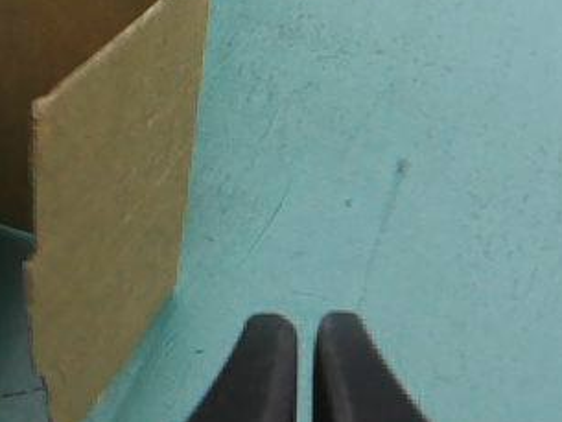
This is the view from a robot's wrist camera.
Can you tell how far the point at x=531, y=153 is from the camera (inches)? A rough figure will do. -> 19 in
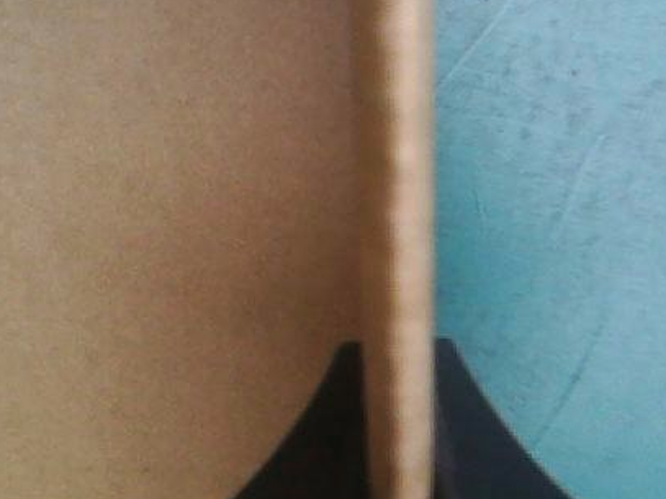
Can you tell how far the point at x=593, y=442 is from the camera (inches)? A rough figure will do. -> 9 in
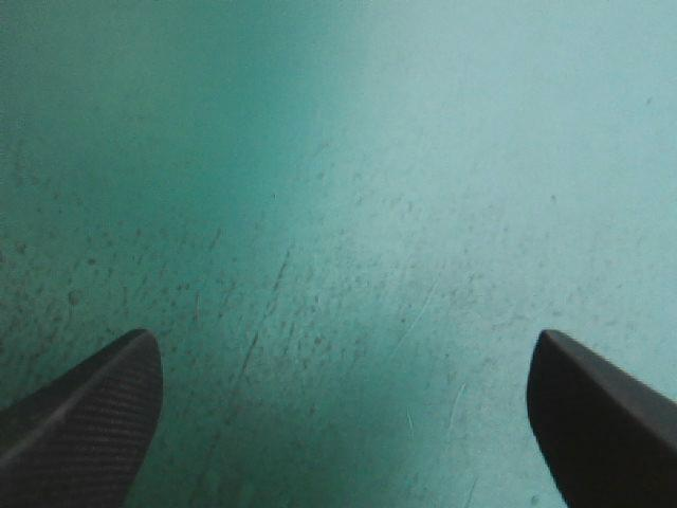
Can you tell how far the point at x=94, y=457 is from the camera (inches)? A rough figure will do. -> 4 in
